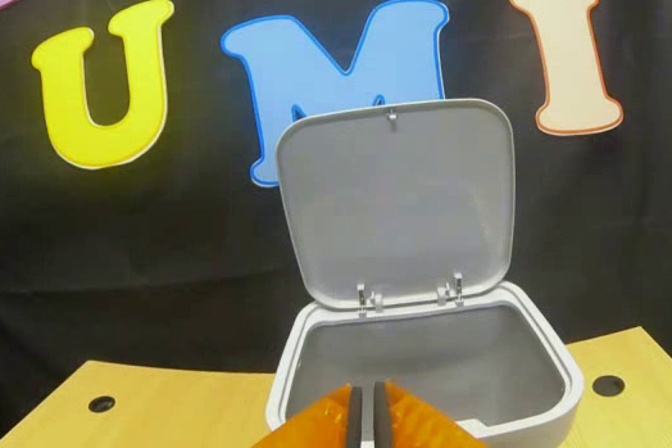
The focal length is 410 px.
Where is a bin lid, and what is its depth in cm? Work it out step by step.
Location: (395, 171)
Endpoints: (286, 214), (513, 193)
Size in pixels = √((513 − 286)² + (214 − 193)²) = 228 px
Real size ≈ 20.7 cm
Depth = focal length × real size / size in pixels = 410 × 20.7 / 228 = 37.2 cm
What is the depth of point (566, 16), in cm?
55.5
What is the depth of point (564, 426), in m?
0.201
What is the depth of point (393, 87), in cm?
59.5
